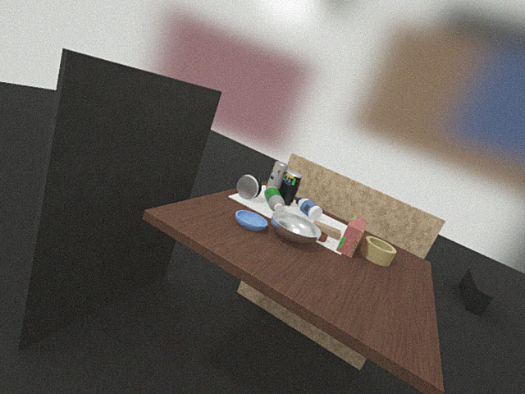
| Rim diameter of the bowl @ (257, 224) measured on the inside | 8.7 cm |
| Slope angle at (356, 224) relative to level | 2° |
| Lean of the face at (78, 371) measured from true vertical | 90° |
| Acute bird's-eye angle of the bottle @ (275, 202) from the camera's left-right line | 81° |
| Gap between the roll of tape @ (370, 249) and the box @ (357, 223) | 1.4 cm |
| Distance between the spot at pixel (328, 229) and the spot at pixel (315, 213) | 10.9 cm |
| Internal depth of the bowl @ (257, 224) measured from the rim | 1.9 cm |
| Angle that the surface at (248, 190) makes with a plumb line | 0° |
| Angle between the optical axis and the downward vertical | 73° |
